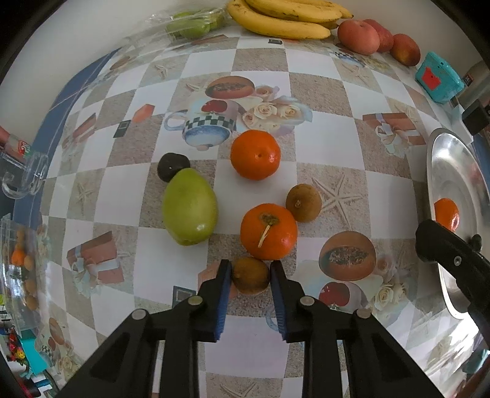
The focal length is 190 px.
Tell me how wide the green fruit seen at x=190, y=208 is. Give it in inches. Just the number.
Answer:
1.5
please estimate depth for the small dark fruit seen at x=173, y=167
Give it in inches. Just the number.
Answer:
5.3
The small brown fruit seen at x=251, y=275 — depth? Give it in inches. Just the number.
Answer:
4.5
